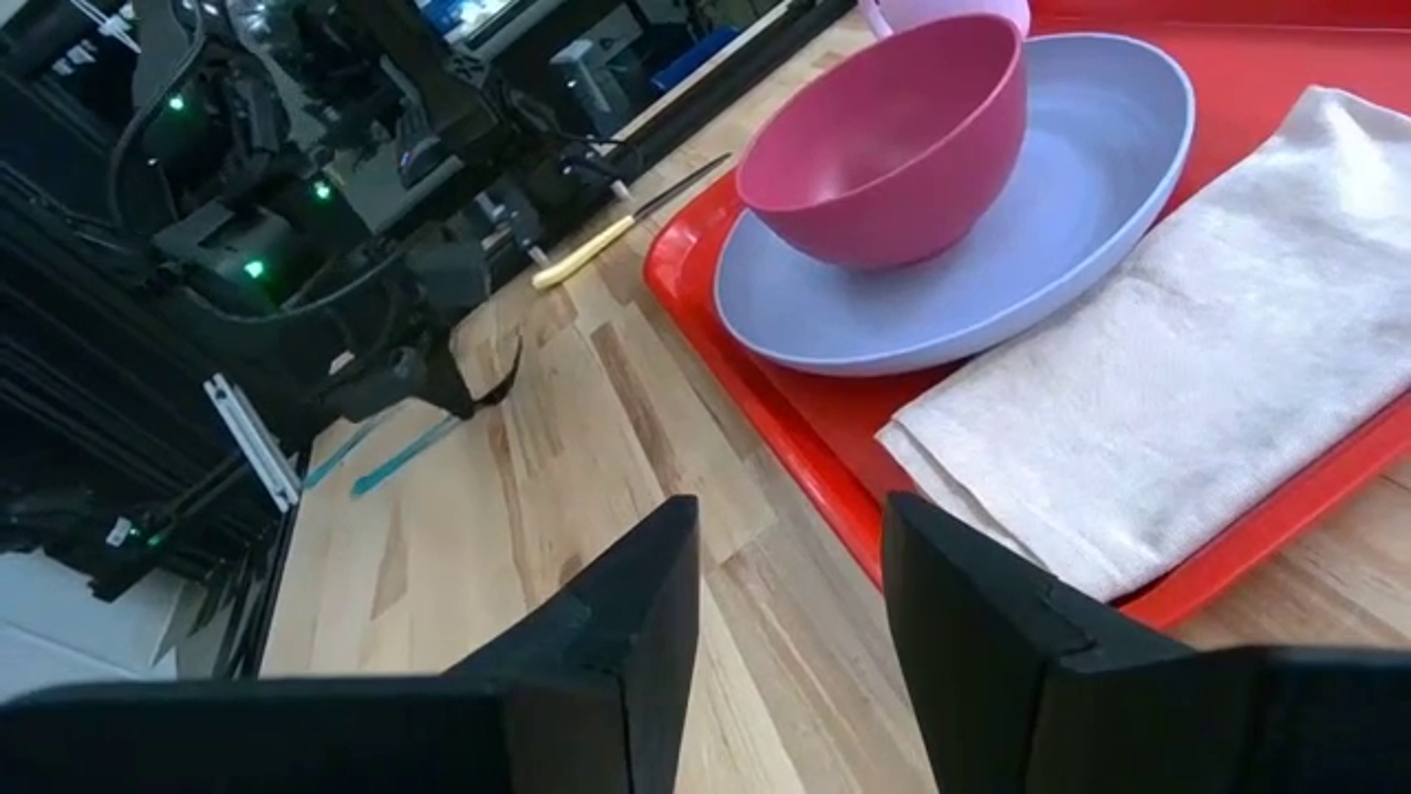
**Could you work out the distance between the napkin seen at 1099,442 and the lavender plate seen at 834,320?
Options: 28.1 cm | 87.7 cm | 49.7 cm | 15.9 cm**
15.9 cm

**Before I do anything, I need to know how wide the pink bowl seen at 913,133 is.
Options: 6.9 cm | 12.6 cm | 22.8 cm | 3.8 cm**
12.6 cm

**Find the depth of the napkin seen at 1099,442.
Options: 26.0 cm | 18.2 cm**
26.0 cm

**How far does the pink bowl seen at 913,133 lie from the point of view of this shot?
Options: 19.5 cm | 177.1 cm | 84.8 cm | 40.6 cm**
40.6 cm

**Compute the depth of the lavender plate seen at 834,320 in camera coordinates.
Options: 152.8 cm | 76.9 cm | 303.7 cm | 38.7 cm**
38.7 cm

